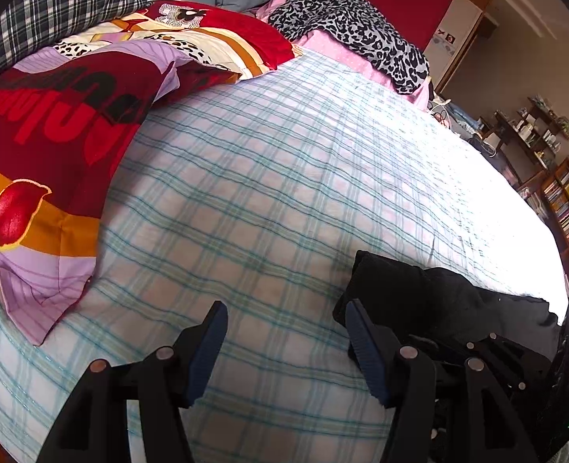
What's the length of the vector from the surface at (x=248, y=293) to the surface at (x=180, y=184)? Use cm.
Roughly 10.8 cm
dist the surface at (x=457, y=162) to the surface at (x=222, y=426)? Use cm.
Roughly 66.4 cm
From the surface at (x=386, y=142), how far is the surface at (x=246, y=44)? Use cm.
Roughly 29.8 cm
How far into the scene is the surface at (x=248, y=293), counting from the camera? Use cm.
Roughly 16.3 cm
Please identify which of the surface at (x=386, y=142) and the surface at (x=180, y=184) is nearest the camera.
The surface at (x=180, y=184)
